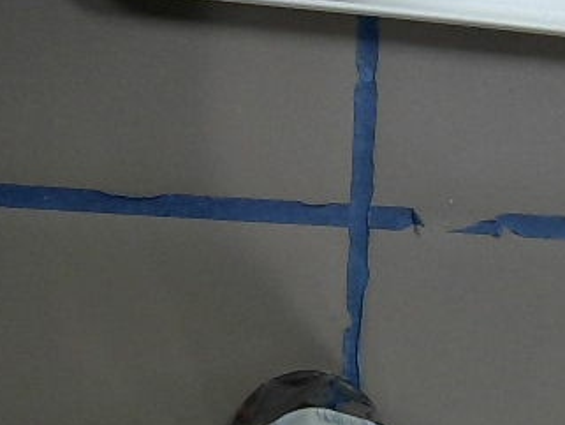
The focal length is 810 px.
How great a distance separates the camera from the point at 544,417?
1.138 feet

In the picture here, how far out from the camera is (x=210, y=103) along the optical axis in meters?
0.35

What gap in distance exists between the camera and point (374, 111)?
0.35 meters

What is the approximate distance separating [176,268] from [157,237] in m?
0.02

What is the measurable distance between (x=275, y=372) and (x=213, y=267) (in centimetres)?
5.2

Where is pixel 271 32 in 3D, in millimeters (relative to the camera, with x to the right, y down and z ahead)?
(-5, -79, 357)

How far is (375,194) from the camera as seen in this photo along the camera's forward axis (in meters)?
0.35

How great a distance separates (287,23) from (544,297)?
0.16 m

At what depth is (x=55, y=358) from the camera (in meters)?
0.35

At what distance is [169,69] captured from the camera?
35.5 centimetres

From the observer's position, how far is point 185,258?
1.147 feet

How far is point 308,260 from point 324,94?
7.2 centimetres

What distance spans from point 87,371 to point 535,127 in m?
0.22

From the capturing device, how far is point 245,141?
35.3 cm

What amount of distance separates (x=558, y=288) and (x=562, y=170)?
51 millimetres

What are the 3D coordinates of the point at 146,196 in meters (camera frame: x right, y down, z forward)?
(-0.059, -0.007, 0.352)

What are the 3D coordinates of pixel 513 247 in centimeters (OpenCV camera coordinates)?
(9.9, 1.5, 35.2)

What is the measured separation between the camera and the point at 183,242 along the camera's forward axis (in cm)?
35.0
